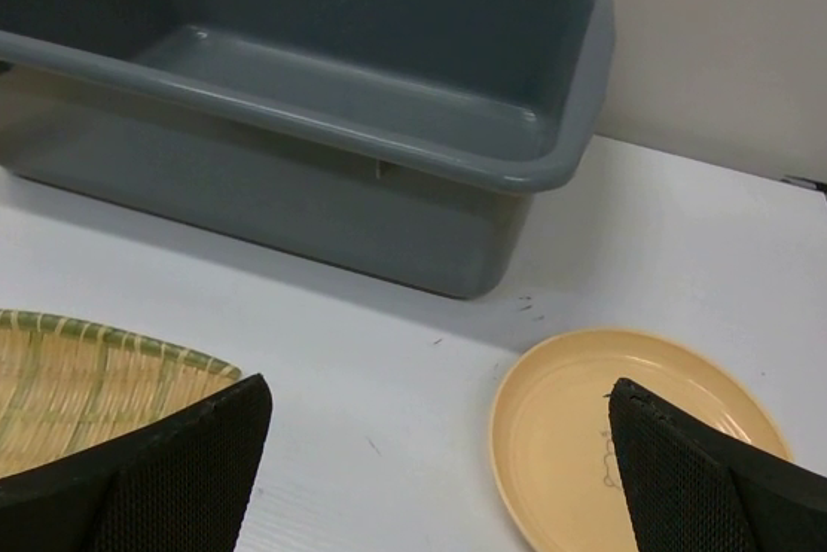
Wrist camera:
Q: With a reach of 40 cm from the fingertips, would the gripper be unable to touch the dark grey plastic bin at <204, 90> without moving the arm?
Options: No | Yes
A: No
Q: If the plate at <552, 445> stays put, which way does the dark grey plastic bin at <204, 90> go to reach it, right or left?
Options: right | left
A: right
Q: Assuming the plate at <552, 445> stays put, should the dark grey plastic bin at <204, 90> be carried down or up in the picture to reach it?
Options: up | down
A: down
